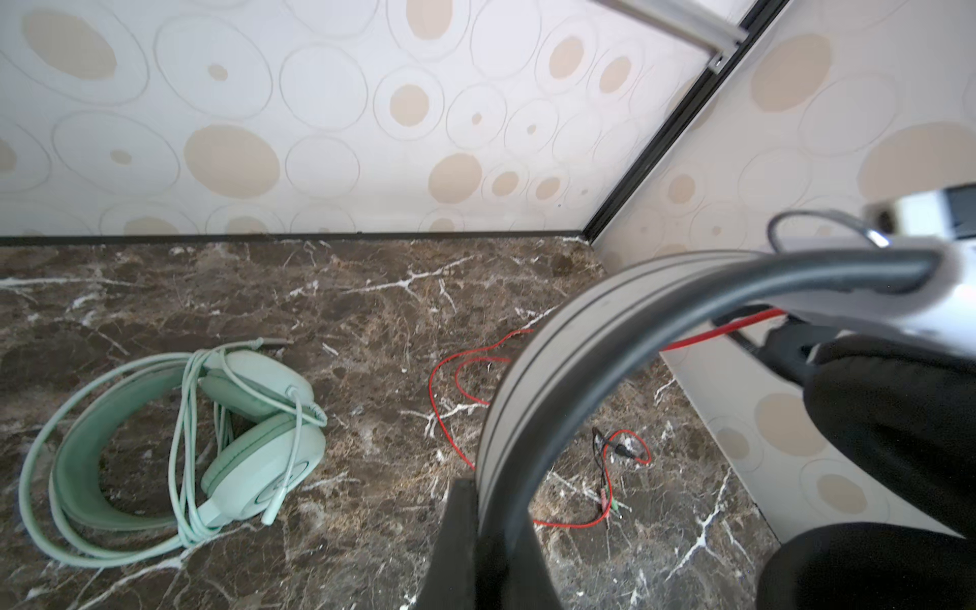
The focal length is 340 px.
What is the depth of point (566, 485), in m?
0.489
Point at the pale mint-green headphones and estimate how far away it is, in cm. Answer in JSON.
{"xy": [262, 462], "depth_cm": 29.4}
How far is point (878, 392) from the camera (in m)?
0.105
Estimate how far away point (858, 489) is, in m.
0.543
